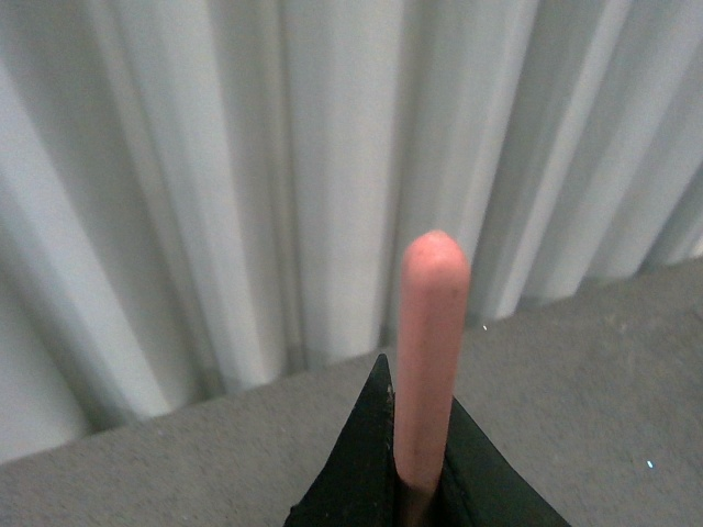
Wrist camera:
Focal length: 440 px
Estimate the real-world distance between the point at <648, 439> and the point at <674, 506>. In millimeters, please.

about 69 millimeters

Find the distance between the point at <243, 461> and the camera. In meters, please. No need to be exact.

about 0.45 meters

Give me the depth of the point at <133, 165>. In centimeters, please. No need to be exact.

about 37 centimeters

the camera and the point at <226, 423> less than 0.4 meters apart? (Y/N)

N

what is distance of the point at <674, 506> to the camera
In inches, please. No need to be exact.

about 17 inches

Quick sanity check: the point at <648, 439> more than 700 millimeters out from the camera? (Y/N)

N

